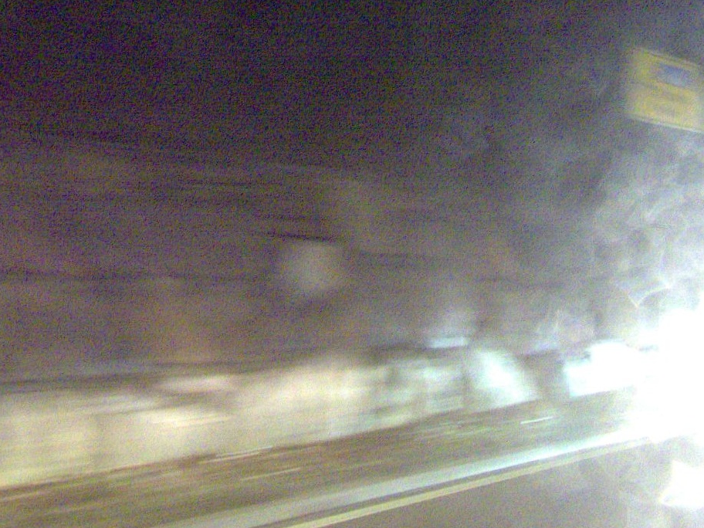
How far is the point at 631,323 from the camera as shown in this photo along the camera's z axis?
9859 millimetres

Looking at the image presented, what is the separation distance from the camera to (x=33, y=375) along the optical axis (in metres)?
5.21

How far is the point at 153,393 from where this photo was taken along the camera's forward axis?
5717 millimetres

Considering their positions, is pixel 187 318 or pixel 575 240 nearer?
pixel 187 318

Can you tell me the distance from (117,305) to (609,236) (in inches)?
260

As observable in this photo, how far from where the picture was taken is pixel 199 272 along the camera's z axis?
20.0 feet

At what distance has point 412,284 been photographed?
292 inches

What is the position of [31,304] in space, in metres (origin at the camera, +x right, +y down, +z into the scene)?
(-2.15, 0.26, 5.17)

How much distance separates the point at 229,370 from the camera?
6161 millimetres

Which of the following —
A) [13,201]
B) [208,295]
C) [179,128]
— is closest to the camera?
[13,201]

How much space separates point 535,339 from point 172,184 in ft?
14.7

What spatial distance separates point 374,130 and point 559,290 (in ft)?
16.4

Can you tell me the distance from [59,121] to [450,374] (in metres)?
5.37

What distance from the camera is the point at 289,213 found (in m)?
6.64

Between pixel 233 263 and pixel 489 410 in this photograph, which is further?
pixel 489 410

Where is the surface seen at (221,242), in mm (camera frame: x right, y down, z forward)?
(-1041, -169, 6177)

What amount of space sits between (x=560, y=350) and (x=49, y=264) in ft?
18.9

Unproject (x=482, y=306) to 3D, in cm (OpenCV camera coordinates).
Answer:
(138, 43, 806)

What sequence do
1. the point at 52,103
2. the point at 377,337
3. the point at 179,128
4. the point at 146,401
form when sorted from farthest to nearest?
the point at 179,128, the point at 52,103, the point at 377,337, the point at 146,401

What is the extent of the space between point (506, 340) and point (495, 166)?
6486mm

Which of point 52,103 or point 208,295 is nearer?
point 208,295

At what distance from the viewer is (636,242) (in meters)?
10.1

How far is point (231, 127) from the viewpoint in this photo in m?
10.6
